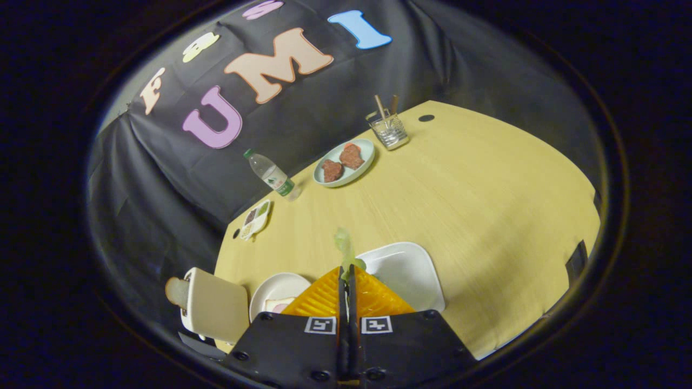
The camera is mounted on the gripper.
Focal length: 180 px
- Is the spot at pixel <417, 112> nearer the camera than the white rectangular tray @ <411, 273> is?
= No.
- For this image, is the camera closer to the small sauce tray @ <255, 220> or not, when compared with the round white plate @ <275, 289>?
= No.
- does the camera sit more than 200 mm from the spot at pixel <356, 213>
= Yes.
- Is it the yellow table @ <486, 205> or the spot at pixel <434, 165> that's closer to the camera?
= yellow table @ <486, 205>
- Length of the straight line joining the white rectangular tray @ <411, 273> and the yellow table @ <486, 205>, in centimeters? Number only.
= 17.6
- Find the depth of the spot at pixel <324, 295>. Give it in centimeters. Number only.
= 9.6
